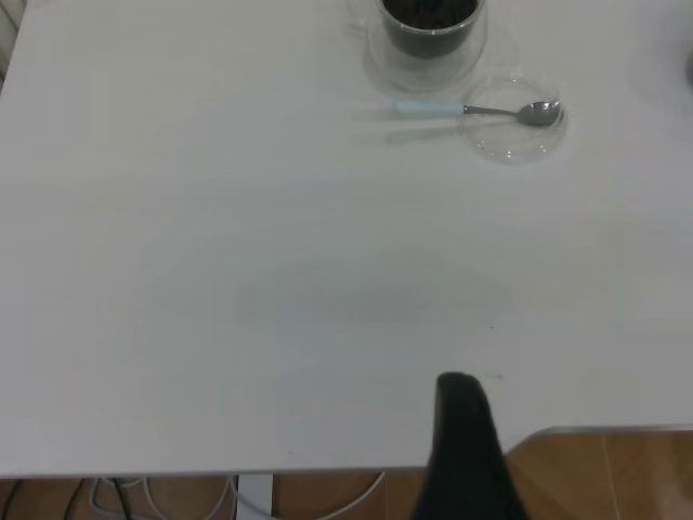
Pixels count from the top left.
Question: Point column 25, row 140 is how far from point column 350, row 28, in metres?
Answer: 0.302 m or so.

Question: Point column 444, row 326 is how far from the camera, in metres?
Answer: It's roughly 0.490 m from the lens.

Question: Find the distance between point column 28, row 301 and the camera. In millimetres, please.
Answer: About 506 mm from the camera.

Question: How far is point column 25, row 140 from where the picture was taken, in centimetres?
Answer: Close to 57.0 cm.

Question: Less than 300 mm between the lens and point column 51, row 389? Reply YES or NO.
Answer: NO.

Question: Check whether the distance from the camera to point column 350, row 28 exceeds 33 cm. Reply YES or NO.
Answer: YES.

